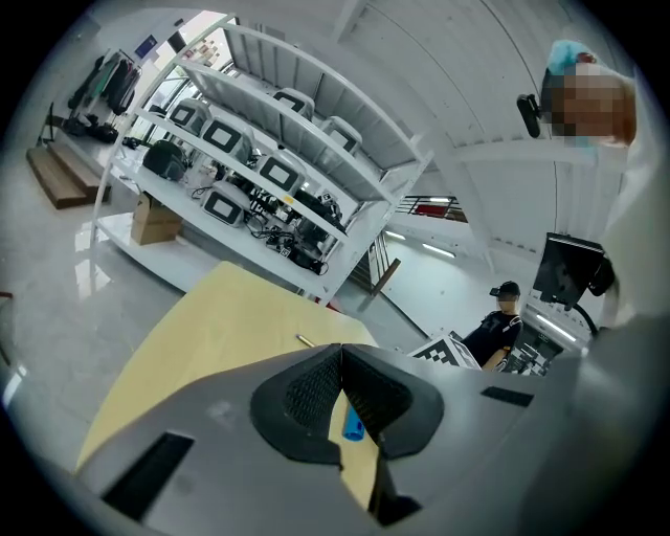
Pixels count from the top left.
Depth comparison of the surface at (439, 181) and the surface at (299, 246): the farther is the surface at (439, 181).
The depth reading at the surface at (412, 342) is 3.7 m.
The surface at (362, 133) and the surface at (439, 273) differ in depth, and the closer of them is the surface at (362, 133).
